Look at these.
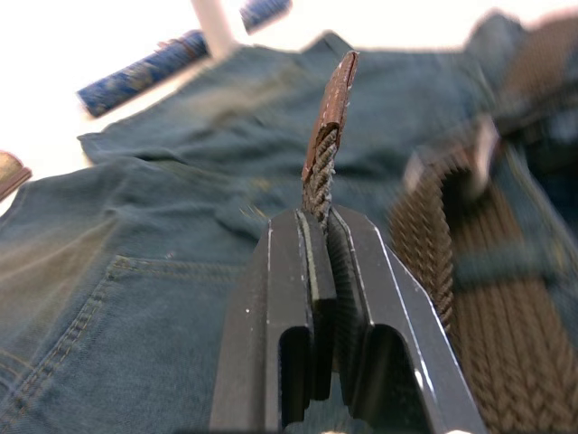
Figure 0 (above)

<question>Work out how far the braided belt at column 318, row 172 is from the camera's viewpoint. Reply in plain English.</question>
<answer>Approximately 9.2 centimetres.</answer>
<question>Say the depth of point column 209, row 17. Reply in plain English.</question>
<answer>It's 52.8 centimetres away.</answer>
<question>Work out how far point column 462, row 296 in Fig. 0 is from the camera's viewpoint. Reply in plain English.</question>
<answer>Maybe 14.3 centimetres.</answer>
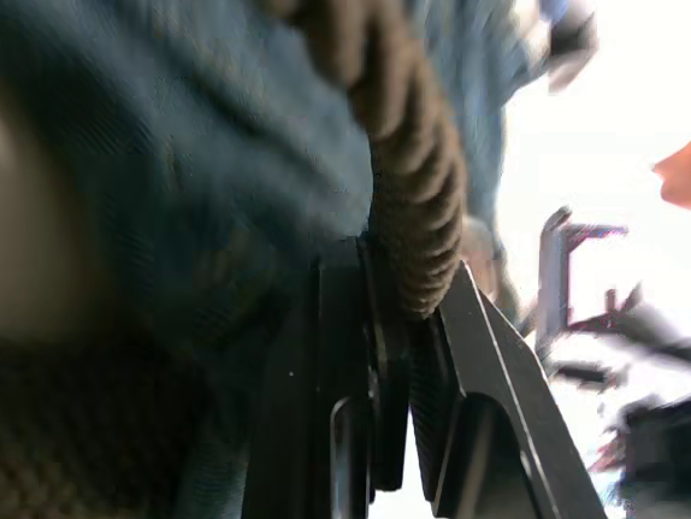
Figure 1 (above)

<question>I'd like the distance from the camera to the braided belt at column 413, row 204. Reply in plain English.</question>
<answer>Approximately 5.6 centimetres.</answer>
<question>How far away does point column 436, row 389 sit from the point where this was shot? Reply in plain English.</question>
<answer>6.2 centimetres from the camera.</answer>
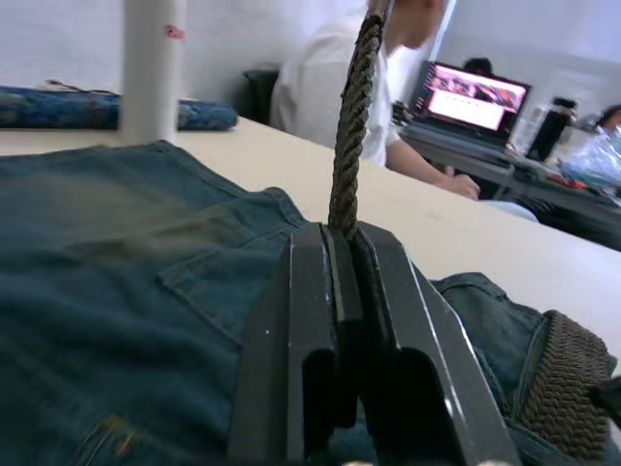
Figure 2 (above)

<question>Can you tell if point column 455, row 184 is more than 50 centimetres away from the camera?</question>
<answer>Yes</answer>
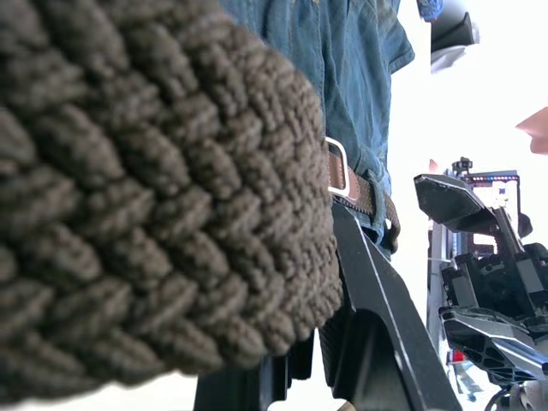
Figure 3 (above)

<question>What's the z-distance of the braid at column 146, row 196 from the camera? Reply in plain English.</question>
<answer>It's about 4.3 centimetres away.</answer>
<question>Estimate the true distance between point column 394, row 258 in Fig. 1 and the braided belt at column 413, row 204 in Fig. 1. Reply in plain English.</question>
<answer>I'd say 1.0 centimetres.</answer>
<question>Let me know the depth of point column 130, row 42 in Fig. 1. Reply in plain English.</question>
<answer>7.9 centimetres from the camera.</answer>
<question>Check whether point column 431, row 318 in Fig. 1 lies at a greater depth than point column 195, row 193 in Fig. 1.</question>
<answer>No</answer>
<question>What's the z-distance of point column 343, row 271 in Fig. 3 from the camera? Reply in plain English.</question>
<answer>Looks like 6.4 centimetres.</answer>
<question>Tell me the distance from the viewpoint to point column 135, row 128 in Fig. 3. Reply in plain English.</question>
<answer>I'd say 4.2 centimetres.</answer>
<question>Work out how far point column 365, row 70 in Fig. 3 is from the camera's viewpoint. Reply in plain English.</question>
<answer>38.8 centimetres or so.</answer>
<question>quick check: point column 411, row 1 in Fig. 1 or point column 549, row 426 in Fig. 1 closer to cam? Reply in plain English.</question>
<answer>That would be point column 549, row 426 in Fig. 1.</answer>
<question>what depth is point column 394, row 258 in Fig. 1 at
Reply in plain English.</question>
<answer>Close to 6.3 centimetres.</answer>
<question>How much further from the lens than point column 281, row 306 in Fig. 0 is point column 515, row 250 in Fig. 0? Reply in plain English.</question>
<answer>Around 8.9 centimetres deeper.</answer>
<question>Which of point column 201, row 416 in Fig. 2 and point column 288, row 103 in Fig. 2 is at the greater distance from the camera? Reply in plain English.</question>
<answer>Point column 288, row 103 in Fig. 2 is farther.</answer>
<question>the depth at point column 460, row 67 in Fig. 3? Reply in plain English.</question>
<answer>It's 81.7 centimetres away.</answer>
